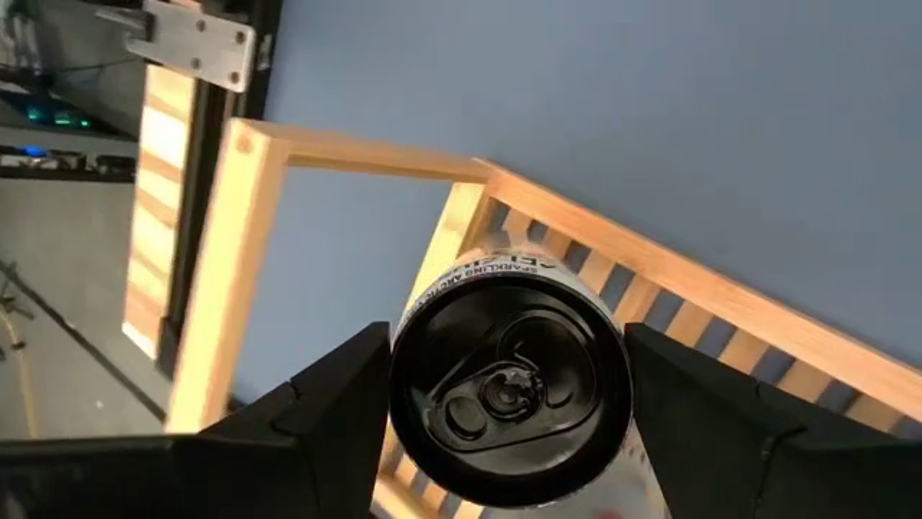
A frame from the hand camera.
How distant is the black can seen at [510, 374] from the gripper fingertips? Give it in centimetres. Digits only.

1.4

